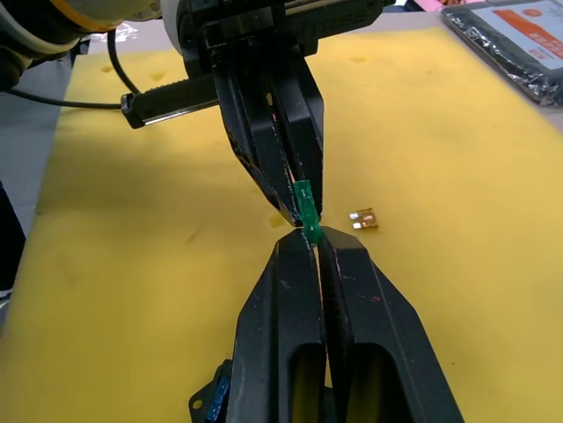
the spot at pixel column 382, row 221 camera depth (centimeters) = 27.4
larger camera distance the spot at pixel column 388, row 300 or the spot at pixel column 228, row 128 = spot at pixel column 228, row 128
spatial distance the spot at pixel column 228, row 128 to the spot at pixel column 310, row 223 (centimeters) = 5.2
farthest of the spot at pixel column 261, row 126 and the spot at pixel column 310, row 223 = spot at pixel column 261, row 126
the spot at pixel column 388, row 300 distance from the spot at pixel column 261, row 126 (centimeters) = 7.7
